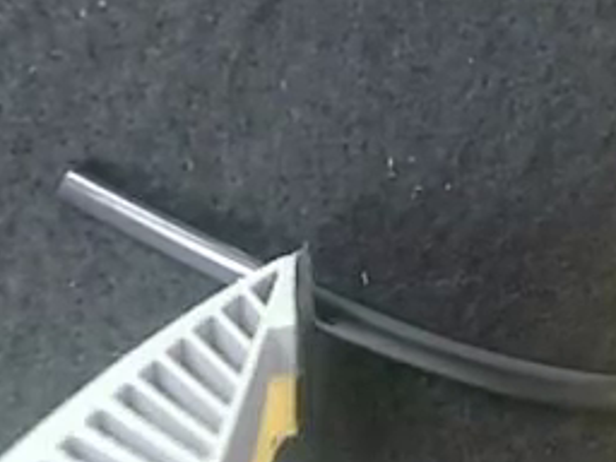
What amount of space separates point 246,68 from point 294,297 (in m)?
0.032

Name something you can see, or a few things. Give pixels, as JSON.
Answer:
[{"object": "cord", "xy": [475, 374]}]

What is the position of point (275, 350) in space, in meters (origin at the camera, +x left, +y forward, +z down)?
(0.003, 0.108, 0.011)

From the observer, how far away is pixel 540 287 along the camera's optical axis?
0.131 meters

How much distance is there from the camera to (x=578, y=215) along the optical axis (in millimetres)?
130

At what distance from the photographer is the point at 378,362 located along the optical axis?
0.436 feet

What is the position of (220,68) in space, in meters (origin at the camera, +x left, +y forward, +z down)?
(0.010, 0.131, -0.019)

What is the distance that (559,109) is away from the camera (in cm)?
12.9

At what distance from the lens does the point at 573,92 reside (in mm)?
129

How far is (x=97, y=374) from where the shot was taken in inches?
5.29

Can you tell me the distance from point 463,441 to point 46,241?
0.180 feet

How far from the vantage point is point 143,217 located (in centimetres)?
13.2

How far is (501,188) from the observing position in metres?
0.130

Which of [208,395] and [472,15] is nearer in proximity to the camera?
[208,395]

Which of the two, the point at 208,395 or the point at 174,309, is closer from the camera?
the point at 208,395

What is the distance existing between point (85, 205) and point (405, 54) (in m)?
0.042
